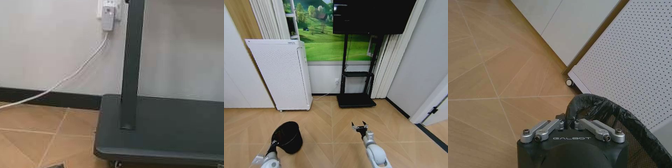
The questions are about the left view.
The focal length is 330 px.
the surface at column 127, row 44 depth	91 centimetres
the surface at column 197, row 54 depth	120 centimetres
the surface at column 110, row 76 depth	125 centimetres
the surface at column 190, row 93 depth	124 centimetres
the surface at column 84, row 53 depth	123 centimetres
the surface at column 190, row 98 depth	125 centimetres
